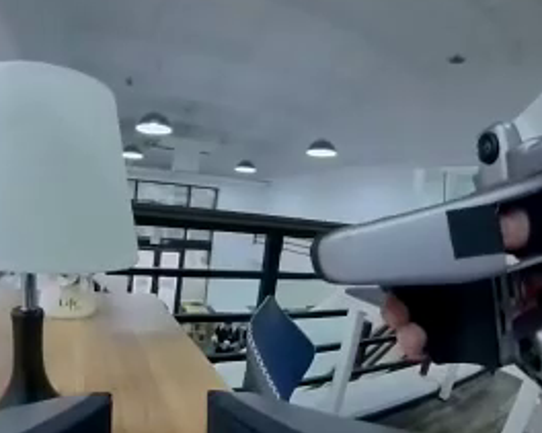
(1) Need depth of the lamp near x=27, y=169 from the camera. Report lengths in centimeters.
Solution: 18.6 centimeters
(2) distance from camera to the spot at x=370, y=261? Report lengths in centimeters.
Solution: 13.5 centimeters
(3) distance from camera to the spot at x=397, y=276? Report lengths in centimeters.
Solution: 13.1 centimeters
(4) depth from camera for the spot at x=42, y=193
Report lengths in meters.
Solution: 0.190 meters
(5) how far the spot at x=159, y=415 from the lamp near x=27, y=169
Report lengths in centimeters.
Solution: 32.8 centimeters
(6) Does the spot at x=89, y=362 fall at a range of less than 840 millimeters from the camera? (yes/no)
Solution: yes
